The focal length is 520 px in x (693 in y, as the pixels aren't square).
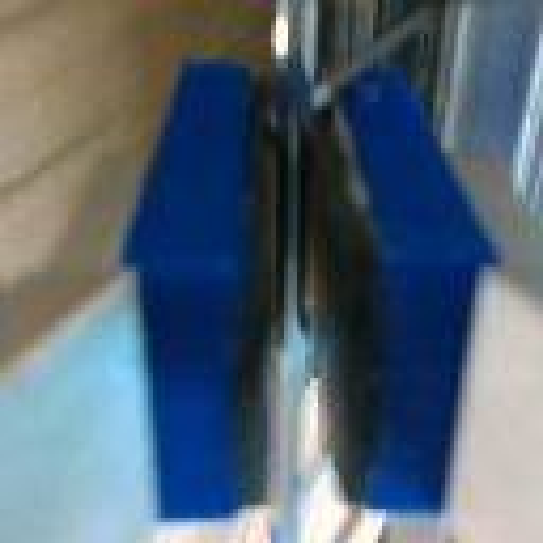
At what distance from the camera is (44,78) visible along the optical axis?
0.485 ft

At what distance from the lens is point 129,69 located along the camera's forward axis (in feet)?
0.539

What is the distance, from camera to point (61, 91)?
0.497 feet

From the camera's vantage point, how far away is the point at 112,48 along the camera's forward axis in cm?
15.9

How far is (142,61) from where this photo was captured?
16.6cm

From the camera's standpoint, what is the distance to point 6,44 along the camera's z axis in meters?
0.140

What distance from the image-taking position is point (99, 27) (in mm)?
155
